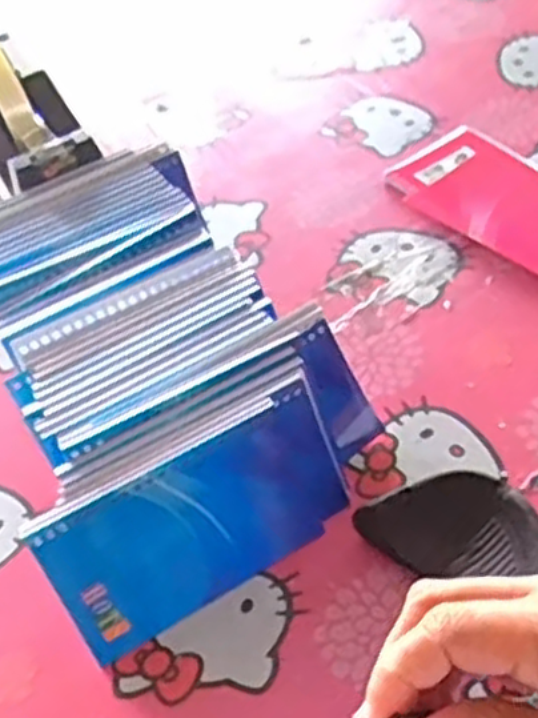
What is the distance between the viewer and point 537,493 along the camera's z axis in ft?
1.510

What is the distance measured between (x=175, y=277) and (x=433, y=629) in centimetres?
30.2

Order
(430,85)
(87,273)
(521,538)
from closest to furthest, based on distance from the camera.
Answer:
(521,538) → (87,273) → (430,85)

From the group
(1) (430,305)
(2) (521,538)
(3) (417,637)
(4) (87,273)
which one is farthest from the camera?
(1) (430,305)

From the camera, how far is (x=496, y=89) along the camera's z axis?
28.45 inches

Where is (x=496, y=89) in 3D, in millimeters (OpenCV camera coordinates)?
(183, -216, 723)

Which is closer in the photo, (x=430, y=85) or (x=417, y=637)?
(x=417, y=637)

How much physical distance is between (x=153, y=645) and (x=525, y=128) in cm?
46.7

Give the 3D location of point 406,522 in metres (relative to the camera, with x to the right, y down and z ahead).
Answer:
(0.068, 0.081, 0.435)

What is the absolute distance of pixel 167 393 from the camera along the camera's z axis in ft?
1.461

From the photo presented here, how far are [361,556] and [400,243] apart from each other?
0.242 meters

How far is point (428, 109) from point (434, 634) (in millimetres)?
545

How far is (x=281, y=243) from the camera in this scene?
2.063 ft

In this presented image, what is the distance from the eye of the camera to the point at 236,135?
719 millimetres

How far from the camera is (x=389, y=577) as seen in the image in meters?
0.438

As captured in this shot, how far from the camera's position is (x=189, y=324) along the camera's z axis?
1.575ft

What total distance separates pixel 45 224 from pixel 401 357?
0.755 feet

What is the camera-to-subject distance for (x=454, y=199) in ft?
2.025

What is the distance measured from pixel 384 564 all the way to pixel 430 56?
0.487 m

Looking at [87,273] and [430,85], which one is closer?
[87,273]

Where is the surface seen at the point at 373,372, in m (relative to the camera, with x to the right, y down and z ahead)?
(0.063, 0.008, 0.533)

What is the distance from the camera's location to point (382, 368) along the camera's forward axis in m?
0.534
